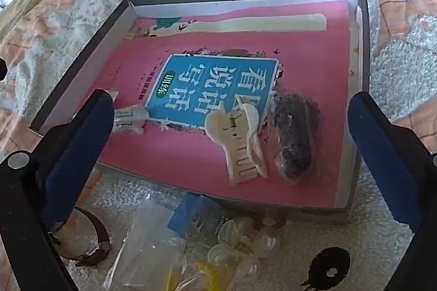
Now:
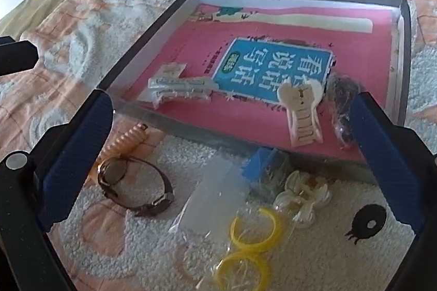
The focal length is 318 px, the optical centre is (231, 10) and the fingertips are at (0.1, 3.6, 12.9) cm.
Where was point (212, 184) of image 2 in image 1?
[143, 234]
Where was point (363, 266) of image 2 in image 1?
out of view
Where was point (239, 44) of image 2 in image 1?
[174, 62]
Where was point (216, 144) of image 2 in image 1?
[151, 183]
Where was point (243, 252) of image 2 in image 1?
out of view
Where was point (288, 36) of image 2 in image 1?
[228, 46]
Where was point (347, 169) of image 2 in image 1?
[294, 214]
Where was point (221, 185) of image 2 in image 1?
[153, 235]
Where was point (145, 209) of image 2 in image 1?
[82, 259]
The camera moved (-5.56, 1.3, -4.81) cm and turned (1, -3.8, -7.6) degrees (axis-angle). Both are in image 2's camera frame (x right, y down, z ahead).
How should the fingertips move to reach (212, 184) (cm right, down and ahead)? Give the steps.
Match in image 1: (143, 234)
Lens distortion: too large to triangulate
Depth by eye ≈ 22.7 cm
Right of the camera ≈ -1.5 cm
Down from the camera ≈ 13.9 cm
From the fingertips = (right, down, depth) − fingertips = (-1.5, 13.9, 22.7) − (0.1, 3.6, 12.9) = (-1.6, 10.3, 9.8) cm
If I closed now, would that point be between the fingertips? no
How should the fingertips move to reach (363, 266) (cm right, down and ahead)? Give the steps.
Match in image 1: out of view, so can't triangulate
Depth by eye ≈ 15.1 cm
Right of the camera ≈ 9.2 cm
Down from the camera ≈ 17.7 cm
From the fingertips = (right, down, depth) − fingertips = (9.2, 17.7, 15.1) − (0.1, 3.6, 12.9) = (9.1, 14.1, 2.2) cm
If I closed now, would that point be between the fingertips? no
